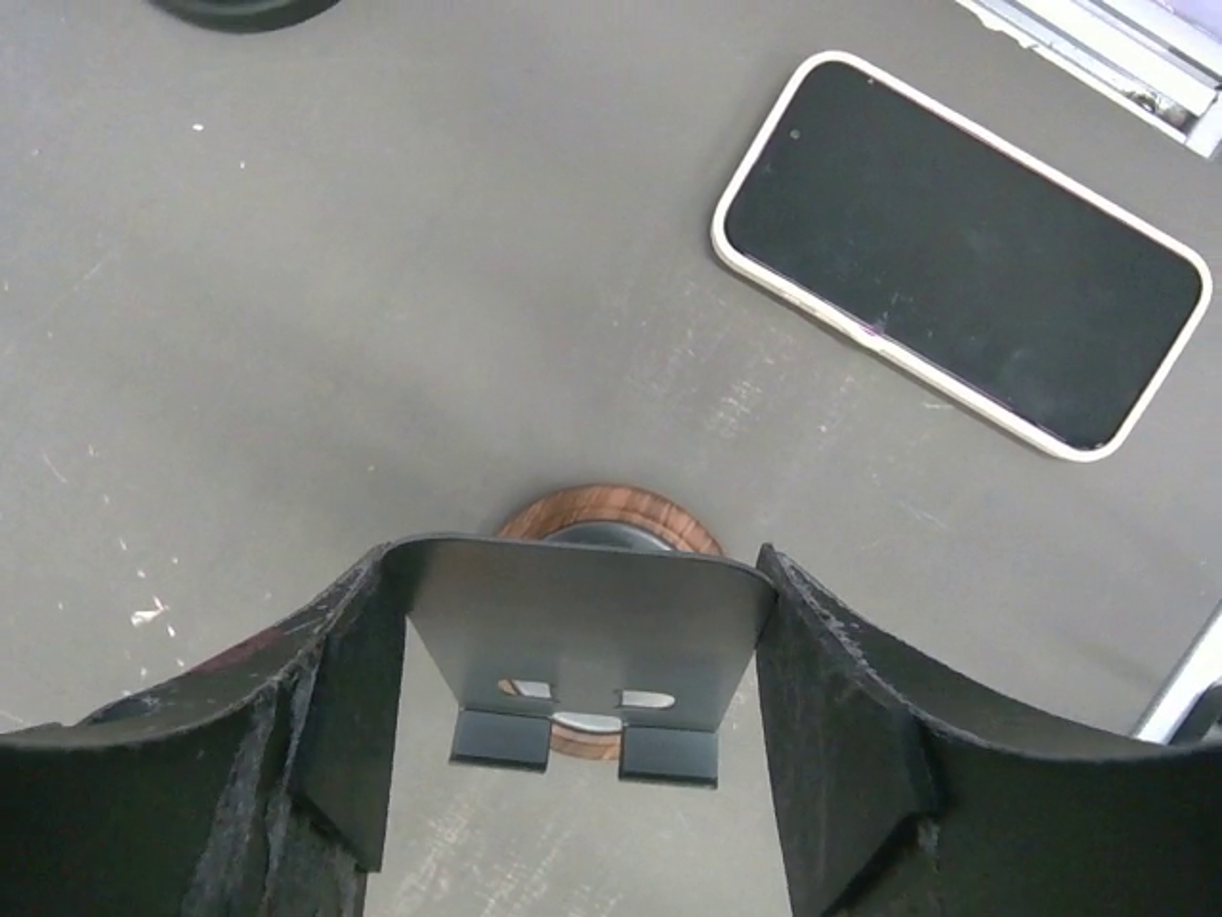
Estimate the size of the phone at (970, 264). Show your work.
Physical size ≈ 15.3 cm
Edges: (755, 140), (1164, 376)
Size in pixels = √((1164 − 755)² + (376 − 140)²) = 472 px
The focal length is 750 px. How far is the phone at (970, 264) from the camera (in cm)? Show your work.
Distance from the camera = focal length × physical size ÷ size in pixels = 750 × 15.3 ÷ 472 = 24.3 cm
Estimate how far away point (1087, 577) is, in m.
0.252
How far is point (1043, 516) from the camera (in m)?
0.252
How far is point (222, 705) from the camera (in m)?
0.073
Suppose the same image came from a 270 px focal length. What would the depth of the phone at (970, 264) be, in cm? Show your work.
Distance from the camera = focal length × physical size ÷ size in pixels = 270 × 15.3 ÷ 472 = 8.8 cm
